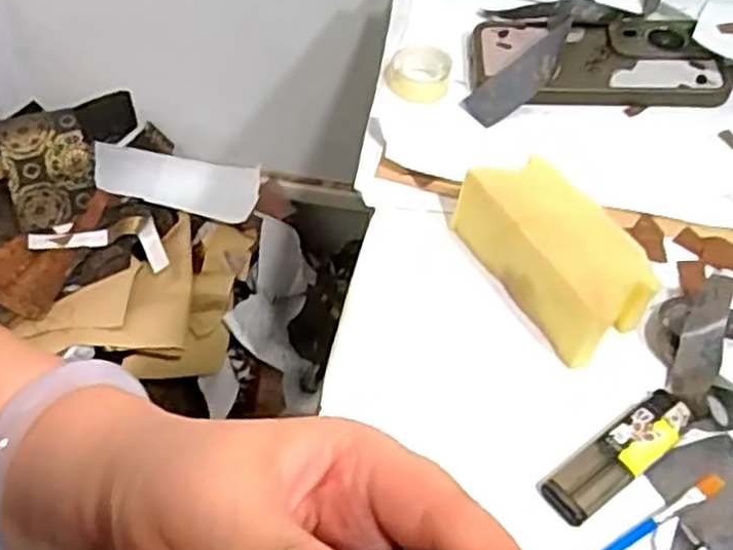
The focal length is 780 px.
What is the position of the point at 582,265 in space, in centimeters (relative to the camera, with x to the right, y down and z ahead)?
(10.2, -0.5, 38.3)

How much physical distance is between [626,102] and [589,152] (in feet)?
0.138

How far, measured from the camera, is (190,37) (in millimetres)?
790

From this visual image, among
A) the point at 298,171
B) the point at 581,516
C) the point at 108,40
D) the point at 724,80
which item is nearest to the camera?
the point at 581,516

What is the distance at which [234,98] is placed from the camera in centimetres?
85.2

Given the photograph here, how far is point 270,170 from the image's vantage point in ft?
3.020

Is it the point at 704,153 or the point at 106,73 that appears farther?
the point at 106,73

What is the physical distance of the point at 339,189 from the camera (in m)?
0.919

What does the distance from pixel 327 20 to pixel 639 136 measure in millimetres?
349

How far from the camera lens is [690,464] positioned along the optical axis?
37.1 cm

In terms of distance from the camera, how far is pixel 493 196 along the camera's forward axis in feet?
1.347

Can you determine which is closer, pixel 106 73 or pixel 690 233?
pixel 690 233

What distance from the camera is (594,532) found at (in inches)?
13.76

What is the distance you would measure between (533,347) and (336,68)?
467 mm

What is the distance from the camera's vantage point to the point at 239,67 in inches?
31.97

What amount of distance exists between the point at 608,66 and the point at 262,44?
375mm

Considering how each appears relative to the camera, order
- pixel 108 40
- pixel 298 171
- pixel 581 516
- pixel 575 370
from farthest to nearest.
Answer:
pixel 298 171 > pixel 108 40 > pixel 575 370 > pixel 581 516

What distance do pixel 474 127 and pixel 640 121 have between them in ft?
0.346

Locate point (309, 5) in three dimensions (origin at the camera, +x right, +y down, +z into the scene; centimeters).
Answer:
(-5.4, -25.6, 73.4)

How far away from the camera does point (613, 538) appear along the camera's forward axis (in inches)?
13.75

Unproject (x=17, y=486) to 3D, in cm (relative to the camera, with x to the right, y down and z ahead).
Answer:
(-11.8, 7.2, 26.0)

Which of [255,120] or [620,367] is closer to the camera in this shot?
[620,367]

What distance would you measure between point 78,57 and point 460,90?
508 mm
